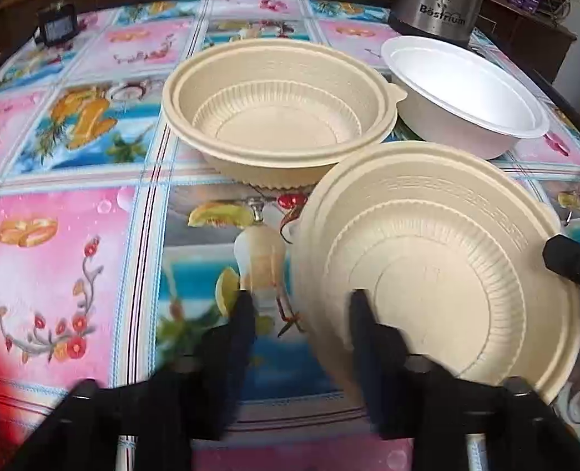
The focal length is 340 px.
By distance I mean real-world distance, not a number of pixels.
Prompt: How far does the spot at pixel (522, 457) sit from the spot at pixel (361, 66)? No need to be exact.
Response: Roughly 247 mm

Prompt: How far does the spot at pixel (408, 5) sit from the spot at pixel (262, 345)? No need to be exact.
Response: Roughly 459 mm

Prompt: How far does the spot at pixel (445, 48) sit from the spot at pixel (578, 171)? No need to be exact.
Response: Roughly 196 mm

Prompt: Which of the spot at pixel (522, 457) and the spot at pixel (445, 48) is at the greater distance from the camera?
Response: The spot at pixel (445, 48)

